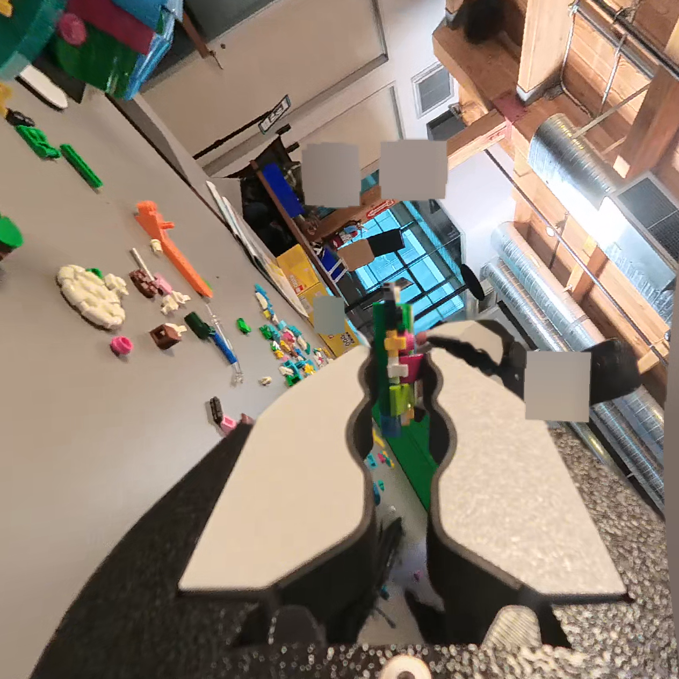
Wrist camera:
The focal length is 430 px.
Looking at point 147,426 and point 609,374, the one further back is point 609,374.
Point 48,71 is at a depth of 151 mm.
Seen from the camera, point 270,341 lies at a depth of 452 mm.
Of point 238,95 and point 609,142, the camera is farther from point 238,95.
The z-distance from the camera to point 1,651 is 86 mm.
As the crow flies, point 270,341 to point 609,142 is 4353 mm.
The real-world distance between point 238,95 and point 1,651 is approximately 4871 mm.
